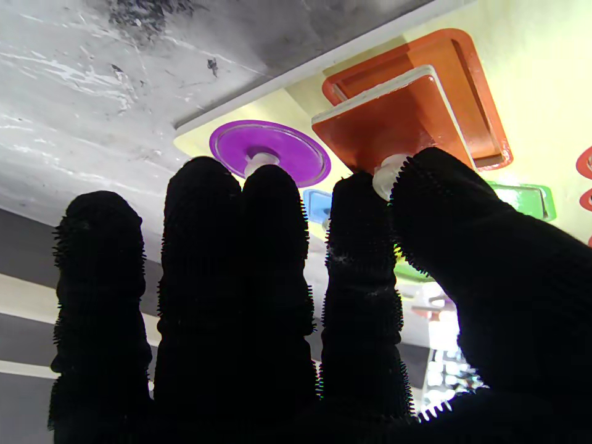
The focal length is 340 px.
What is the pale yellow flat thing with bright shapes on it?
A shape puzzle board

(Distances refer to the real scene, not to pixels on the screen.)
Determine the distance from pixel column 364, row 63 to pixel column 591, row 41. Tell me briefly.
Somewhere around 4.8 cm.

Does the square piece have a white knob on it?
Yes, the square piece has a white knob.

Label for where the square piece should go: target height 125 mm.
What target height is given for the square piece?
The target height given for the square piece is 125 mm.

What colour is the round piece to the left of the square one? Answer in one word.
Purple

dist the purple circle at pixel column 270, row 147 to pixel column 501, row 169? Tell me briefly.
Roughly 8.5 cm.

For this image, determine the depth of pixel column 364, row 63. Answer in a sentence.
That's 9.0 cm.

